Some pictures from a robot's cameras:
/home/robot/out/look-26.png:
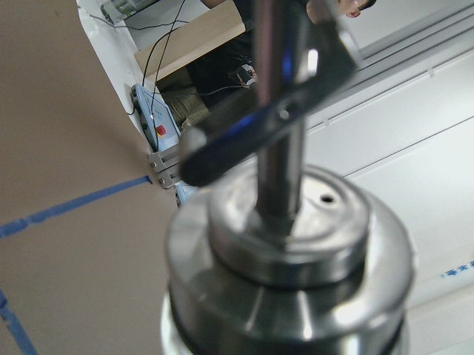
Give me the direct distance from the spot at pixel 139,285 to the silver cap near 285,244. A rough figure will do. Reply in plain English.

35 cm

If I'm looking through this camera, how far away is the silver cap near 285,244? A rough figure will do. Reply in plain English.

Looks like 11 cm.

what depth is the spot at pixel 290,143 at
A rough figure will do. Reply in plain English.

Maybe 11 cm.

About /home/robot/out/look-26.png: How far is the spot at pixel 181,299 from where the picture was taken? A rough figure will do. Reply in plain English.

12 cm from the camera.

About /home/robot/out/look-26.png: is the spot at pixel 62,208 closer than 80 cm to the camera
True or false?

True

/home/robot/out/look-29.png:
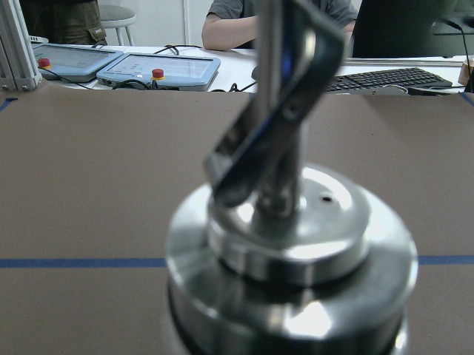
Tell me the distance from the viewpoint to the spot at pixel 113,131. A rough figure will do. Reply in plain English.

Around 49 cm.

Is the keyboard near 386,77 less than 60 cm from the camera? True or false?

False

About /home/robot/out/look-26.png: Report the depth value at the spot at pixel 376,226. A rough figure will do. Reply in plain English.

13 cm.

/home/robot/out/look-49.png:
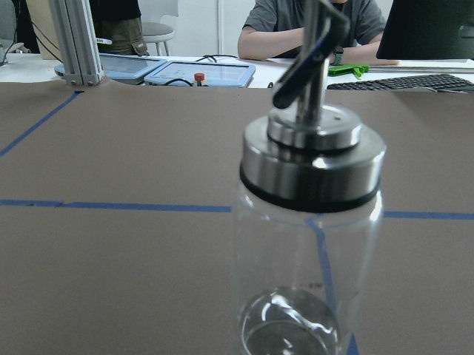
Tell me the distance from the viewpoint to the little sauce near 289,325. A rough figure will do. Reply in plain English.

Its depth is about 17 cm.

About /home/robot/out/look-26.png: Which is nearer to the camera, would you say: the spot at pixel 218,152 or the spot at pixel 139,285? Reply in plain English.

It's the spot at pixel 218,152.

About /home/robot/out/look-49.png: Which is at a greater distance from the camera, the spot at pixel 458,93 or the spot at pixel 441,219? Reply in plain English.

The spot at pixel 458,93 is farther.

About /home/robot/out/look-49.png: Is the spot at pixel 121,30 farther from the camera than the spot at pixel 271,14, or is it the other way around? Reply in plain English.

Probably the spot at pixel 121,30.

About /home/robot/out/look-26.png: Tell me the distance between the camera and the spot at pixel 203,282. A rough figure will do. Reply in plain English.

12 cm, roughly.

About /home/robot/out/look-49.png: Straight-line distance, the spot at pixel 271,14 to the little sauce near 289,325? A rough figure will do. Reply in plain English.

The distance is about 131 cm.

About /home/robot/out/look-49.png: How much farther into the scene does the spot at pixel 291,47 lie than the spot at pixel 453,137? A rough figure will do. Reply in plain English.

69 cm, approximately.

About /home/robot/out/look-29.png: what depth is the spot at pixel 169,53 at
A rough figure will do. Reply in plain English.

Maybe 112 cm.

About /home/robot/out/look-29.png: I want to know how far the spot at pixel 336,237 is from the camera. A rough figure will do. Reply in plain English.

That's 13 cm.

